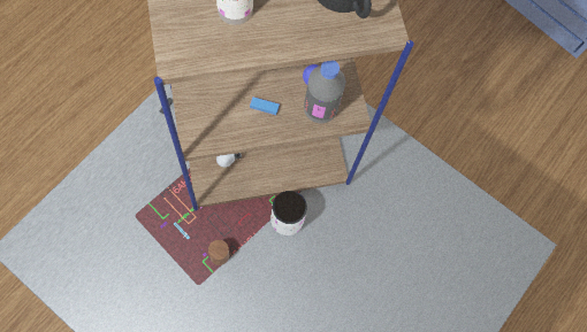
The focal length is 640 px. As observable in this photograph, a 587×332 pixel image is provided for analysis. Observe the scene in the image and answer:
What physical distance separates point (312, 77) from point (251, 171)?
44.4 centimetres

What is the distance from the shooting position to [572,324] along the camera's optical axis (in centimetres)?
216.6

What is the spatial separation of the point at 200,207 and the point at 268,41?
65.3cm

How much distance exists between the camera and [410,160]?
60.51 inches

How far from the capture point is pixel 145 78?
2372 millimetres

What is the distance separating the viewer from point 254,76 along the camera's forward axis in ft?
4.007

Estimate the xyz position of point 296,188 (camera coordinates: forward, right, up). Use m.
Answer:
(1.477, 0.006, -0.052)

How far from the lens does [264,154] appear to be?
59.06 inches

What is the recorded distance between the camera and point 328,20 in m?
0.913

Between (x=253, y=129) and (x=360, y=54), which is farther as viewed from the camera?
(x=253, y=129)

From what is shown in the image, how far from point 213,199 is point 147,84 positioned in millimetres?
1047

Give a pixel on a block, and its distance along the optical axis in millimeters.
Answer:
[264, 106], 1189 millimeters

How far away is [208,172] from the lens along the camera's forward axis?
1477 mm

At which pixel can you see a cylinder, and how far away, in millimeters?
(219, 252), 1371 millimeters

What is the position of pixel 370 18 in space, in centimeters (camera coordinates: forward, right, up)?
(91.7, 10.9, 21.1)

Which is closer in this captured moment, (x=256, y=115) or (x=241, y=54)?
(x=241, y=54)

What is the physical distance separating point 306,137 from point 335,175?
0.325m

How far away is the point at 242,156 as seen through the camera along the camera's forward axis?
1.495m
